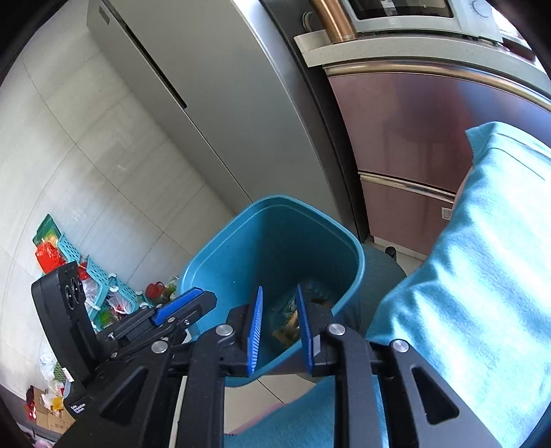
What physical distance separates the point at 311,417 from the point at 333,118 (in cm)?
58.7

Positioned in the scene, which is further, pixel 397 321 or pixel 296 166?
pixel 296 166

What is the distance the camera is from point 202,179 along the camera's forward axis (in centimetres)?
124.6

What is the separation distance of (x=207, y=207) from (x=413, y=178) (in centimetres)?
121.2

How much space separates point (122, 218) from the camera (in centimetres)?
97.4

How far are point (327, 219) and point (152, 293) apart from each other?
1.30 m

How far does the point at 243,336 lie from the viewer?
7.7cm

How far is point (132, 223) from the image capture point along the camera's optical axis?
1026 mm

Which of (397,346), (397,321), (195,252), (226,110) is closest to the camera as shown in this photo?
(397,346)

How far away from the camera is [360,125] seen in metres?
0.43

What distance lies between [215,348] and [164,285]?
1453 millimetres

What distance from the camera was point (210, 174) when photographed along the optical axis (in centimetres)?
108.6

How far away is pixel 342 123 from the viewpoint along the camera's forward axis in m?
0.50

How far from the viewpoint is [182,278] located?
0.855 ft

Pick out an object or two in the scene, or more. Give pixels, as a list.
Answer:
- teal towel-covered worktop [482, 262]

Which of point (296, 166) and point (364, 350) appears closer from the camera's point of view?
point (364, 350)

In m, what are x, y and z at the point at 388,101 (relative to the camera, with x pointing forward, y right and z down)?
(0.328, 0.232, -0.288)

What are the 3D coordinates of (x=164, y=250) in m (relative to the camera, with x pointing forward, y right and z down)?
(1.222, -0.724, 0.070)
